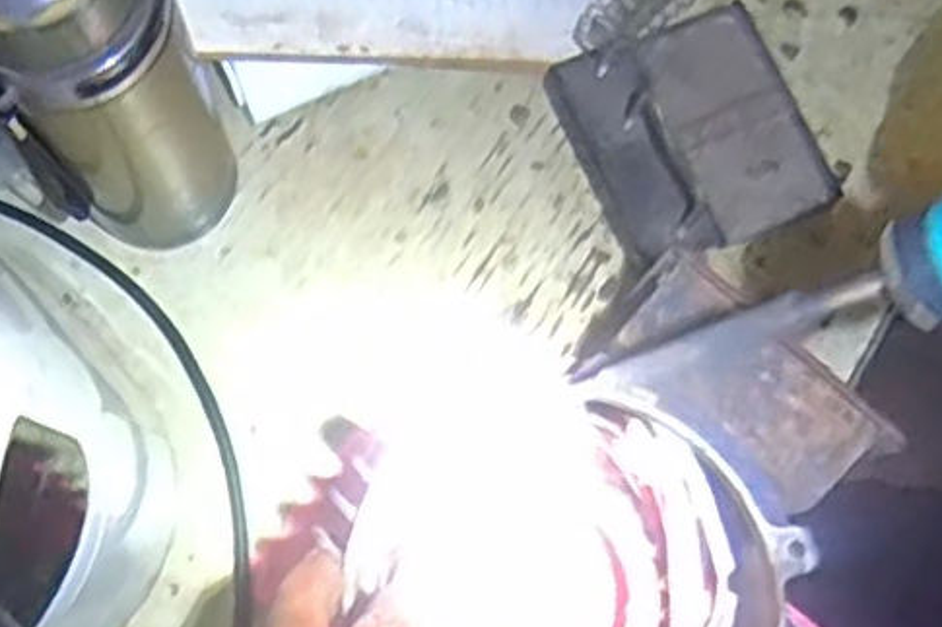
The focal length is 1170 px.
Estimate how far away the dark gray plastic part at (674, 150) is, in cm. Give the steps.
Edge pixels: (647, 36), (745, 245)
Actual size ≈ 10.8 cm
Size in the image = sqrt((745 - 647)^2 + (245 - 36)^2) = 231 px
Distance = focal length * actual size / size in the image = 1170 * 10.8 / 231 = 54.7 cm
